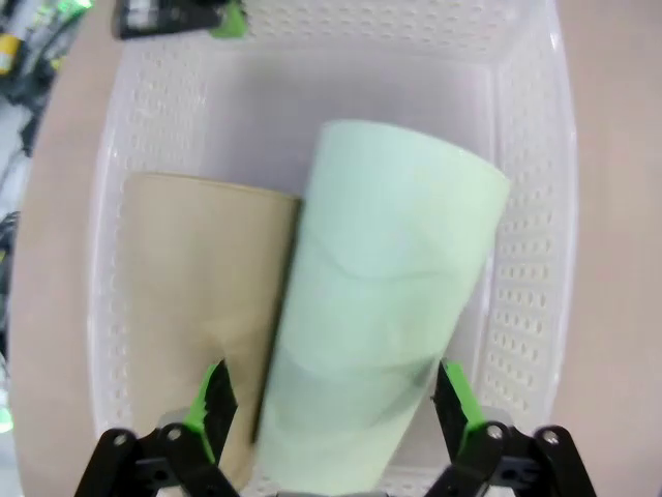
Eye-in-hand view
Input: Depth reading at the mint cup seen at (398, 281)?
Output: It's roughly 134 millimetres from the lens.
Input: Could you estimate how far the tan cup seen at (198, 269) is from the camera?
Output: Estimated at 132 millimetres.
Input: Distance of the surface at (290, 59) from the lens?
Output: About 226 millimetres from the camera.
Input: What's the camera's distance to the surface at (273, 321)?
Output: Somewhere near 162 millimetres.
Input: Not the pixel distance, the real one: how far is the tan cup seen at (198, 269) from the surface at (396, 97)?
Output: I get 162 millimetres.
